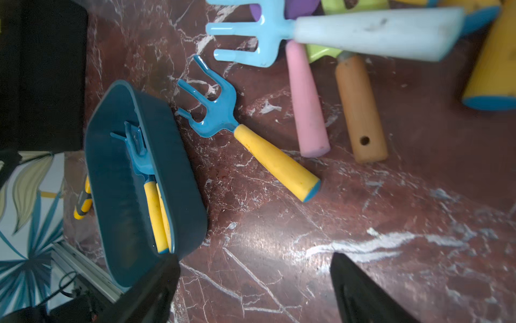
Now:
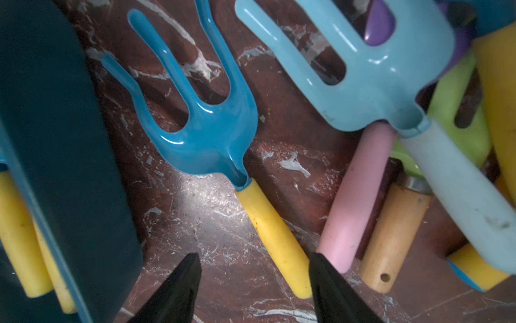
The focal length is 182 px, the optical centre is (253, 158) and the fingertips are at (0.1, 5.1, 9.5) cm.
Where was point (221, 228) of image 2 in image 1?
[244, 177]
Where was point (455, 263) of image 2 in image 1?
[468, 96]
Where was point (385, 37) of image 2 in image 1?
[260, 12]
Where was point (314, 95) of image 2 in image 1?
[253, 61]
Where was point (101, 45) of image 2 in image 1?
[178, 107]
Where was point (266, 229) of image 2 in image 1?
[254, 147]
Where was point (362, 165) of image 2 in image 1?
[291, 72]
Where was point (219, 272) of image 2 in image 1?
[254, 217]
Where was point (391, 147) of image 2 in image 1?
[300, 50]
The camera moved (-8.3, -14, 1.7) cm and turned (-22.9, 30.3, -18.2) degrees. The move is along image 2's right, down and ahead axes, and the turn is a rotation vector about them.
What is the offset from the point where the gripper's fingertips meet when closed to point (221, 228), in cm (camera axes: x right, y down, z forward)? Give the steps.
Same point in image 1: (244, 177)
Lens distortion: small
Corrected for the turn = (244, 177) rotated by (22.9, -30.3, 18.2) degrees = (138, 75)
Disparity in y = 75 - 228 = -153 px
Pixels from centre = 75 - 158 = -83 px
Depth = (focal length * move down - pixels from centre * move ahead) / disparity = (182 * (-14) - (-83) * 1.7) / (-153) = (-2548 - (-141.1)) / (-153) = -2406.9 / (-153) = 15.7 cm
Right of the camera ≈ -2.7 cm
Down from the camera ≈ 5.7 cm
Offset = (right, down, depth) - fingertips = (-2.7, 5.7, 15.7) - (0.1, 5.1, 9.5) = (-2.8, 0.6, 6.2) cm
Between the fingers? no
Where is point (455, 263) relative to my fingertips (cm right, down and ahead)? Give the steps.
Same point in image 1: (468, 96)
Lens distortion: small
Corrected for the turn = (468, 96) rotated by (22.9, -30.3, 18.2) degrees = (345, 87)
Disparity in y = 87 - 263 = -176 px
Pixels from centre = 87 - 158 = -71 px
Depth = (focal length * move down - pixels from centre * move ahead) / disparity = (182 * (-14) - (-71) * 1.7) / (-176) = (-2548 - (-120.7)) / (-176) = -2427.3 / (-176) = 13.8 cm
Right of the camera ≈ 15.4 cm
Down from the camera ≈ 7.4 cm
Offset = (right, down, depth) - fingertips = (15.4, 7.4, 13.8) - (0.1, 5.1, 9.5) = (15.3, 2.3, 4.3) cm
Between the fingers? no
